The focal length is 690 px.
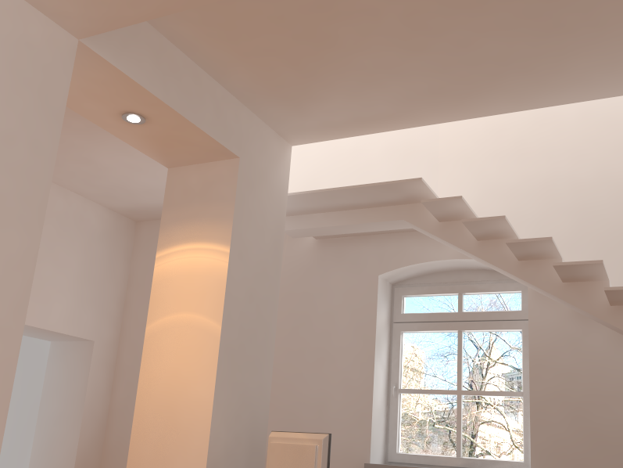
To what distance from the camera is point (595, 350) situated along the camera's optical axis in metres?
5.22

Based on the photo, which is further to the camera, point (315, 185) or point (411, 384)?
point (411, 384)

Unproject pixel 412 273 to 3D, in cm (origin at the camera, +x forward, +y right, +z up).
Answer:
(633, 92, -36)

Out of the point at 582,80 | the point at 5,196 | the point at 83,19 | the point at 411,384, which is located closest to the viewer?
the point at 5,196

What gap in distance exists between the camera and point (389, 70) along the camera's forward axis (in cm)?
439

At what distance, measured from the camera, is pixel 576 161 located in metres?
5.72

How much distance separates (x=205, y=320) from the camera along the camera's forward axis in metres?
4.57

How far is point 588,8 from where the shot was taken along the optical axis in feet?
12.0

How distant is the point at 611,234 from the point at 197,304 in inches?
128

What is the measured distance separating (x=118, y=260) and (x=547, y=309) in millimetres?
4445

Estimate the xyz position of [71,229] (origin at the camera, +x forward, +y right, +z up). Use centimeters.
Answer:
(692, -239, 4)

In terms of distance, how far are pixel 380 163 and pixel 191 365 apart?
2937mm

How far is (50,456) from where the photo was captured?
22.6 feet

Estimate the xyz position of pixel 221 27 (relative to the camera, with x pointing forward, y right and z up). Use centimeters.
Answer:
(407, -52, 121)

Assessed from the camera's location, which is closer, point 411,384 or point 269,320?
point 269,320

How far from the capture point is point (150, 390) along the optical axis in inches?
181

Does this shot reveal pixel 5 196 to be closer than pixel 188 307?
Yes

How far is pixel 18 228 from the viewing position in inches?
124

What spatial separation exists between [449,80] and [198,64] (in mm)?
1612

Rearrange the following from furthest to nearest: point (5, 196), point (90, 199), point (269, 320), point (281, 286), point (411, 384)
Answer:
1. point (411, 384)
2. point (90, 199)
3. point (281, 286)
4. point (269, 320)
5. point (5, 196)

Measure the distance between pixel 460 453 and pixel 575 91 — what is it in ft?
10.1

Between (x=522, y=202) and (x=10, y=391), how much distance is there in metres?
4.28

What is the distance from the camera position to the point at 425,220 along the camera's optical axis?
5.45 metres
